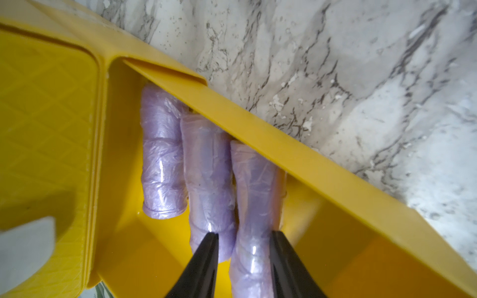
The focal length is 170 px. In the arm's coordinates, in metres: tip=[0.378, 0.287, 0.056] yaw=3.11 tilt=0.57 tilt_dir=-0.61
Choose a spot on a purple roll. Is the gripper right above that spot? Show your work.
Purple roll: at (206, 141)
Spot straight below the gripper: (243, 238)
Offset right in the picture: about -0.025 m
Offset up in the picture: about 0.052 m
Picture right, in the arm's axes = (cos(yaw), sin(yaw)) = (cos(3.11), sin(3.11)) = (-1.000, 0.032)
Picture up, in the arm's axes = (-sin(yaw), cos(yaw)) = (-0.032, -1.000)
Move = offset right * picture right + offset up * picture up = -0.025 * (-1.000, 0.032) + 0.052 * (-0.032, -1.000) = (0.023, -0.053) m
Target = tip + move = (0.378, 0.287) + (0.023, -0.053) = (0.401, 0.234) m
Length of the move = sqrt(0.023^2 + (-0.053)^2) = 0.058 m
Lined up (within 0.02 m)? 0.058 >= 0.02, so no
